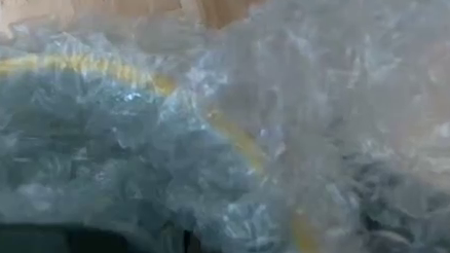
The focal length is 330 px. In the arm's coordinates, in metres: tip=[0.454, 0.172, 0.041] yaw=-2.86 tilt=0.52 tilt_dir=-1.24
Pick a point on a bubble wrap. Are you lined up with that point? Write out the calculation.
Bubble wrap: pixel (390, 114)
Going straight down, the gripper lands at: (251, 150)
Gap right in the picture ≈ 0.067 m
Gap up in the picture ≈ 0.017 m
Picture right, in the arm's axes = (cos(yaw), sin(yaw)) = (cos(-2.86), sin(-2.86)) = (-0.961, -0.278)
Picture up, in the arm's axes = (-sin(yaw), cos(yaw)) = (0.278, -0.961)
Move = gap right · picture right + gap up · picture up = 0.067 · (-0.961, -0.278) + 0.017 · (0.278, -0.961) = (-0.060, -0.035) m
Goal = tip + move = (0.454, 0.172) + (-0.060, -0.035) = (0.394, 0.137) m
Distance to move = √((-0.060)² + (-0.035)²) = 0.069 m
Lined up (within 0.02 m)? 0.069 ≥ 0.02, so no
